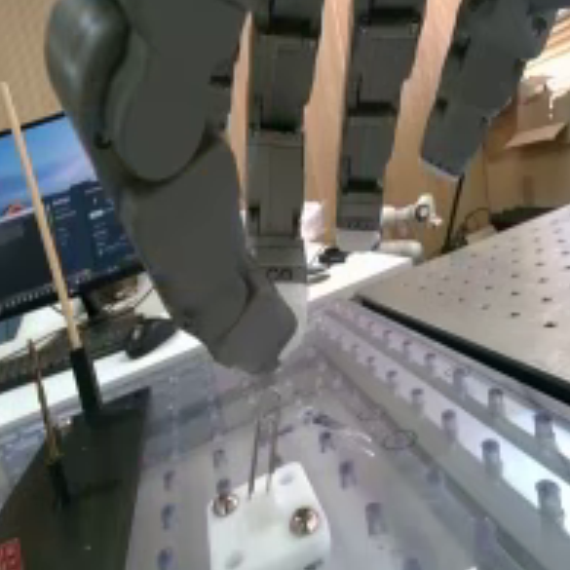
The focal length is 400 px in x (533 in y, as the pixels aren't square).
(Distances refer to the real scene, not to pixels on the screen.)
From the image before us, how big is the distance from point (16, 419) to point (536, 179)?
3024mm

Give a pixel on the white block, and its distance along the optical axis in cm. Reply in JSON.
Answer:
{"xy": [267, 533], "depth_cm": 13.6}

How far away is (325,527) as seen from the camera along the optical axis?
13.2 cm

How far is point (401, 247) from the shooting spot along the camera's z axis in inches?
104.14

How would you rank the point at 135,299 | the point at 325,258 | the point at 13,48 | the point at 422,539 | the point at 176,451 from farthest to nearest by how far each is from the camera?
the point at 13,48 → the point at 135,299 → the point at 325,258 → the point at 176,451 → the point at 422,539

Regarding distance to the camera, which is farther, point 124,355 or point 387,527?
point 124,355

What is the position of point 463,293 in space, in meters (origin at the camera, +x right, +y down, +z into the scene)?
(0.135, 0.005, 0.303)

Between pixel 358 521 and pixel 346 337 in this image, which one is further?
pixel 346 337

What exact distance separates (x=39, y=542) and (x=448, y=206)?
3171 mm

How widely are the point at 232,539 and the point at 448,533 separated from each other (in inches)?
2.76

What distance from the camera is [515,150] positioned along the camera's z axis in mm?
2770

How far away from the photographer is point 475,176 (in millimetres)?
3059

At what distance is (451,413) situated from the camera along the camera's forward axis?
178 millimetres

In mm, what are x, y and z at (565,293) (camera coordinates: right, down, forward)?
(177, 4, 252)

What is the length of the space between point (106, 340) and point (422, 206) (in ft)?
7.557

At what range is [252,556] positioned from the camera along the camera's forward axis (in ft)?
0.425

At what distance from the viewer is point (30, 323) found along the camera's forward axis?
4.230 ft

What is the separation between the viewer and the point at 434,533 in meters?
0.127
